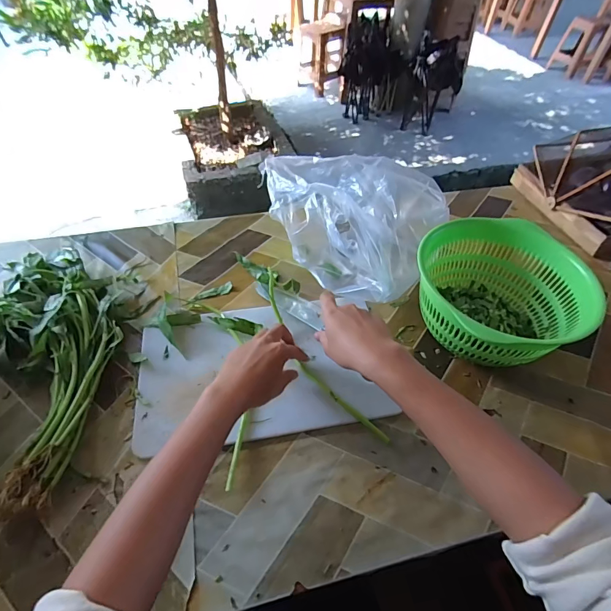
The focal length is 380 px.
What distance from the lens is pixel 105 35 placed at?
6.127ft

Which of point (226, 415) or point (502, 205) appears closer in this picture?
point (226, 415)

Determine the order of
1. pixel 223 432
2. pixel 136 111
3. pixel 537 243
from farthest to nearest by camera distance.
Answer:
pixel 136 111, pixel 537 243, pixel 223 432

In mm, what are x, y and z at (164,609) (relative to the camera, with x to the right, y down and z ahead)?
(-129, 277, 345)

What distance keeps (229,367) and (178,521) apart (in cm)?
14.5

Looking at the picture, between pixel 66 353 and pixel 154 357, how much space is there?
10.2 centimetres

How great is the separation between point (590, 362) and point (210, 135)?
2.534 meters

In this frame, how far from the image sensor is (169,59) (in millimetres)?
2312

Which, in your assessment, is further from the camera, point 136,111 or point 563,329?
point 136,111

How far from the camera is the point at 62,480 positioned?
1.306ft

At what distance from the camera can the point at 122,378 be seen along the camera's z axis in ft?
1.637

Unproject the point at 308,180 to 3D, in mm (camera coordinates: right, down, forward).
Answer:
(4, -202, 614)

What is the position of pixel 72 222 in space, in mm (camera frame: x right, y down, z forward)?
(-1368, -485, 2227)

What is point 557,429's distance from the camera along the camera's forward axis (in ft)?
1.553

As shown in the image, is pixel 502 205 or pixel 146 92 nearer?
pixel 502 205

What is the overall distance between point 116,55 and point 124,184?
676mm

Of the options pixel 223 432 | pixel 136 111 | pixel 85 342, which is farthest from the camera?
pixel 136 111

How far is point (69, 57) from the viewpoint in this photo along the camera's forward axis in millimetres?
1954

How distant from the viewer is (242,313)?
568mm

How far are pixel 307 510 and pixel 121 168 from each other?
2454mm

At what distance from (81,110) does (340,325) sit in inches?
98.12

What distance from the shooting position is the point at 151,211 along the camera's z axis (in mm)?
2312

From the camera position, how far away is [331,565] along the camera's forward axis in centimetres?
37.2
